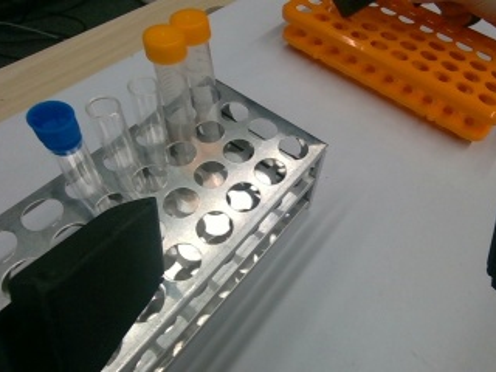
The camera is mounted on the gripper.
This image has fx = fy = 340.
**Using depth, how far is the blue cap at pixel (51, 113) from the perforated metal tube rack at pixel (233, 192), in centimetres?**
8.9

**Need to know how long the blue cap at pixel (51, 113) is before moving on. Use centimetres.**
2.2

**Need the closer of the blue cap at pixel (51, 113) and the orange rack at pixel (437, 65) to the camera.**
blue cap

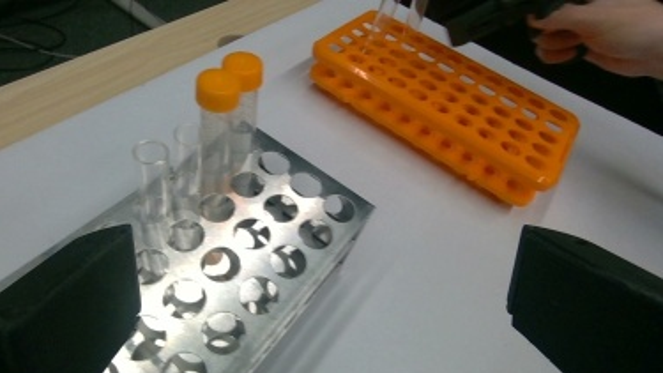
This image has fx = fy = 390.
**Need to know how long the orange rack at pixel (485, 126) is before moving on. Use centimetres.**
23.9

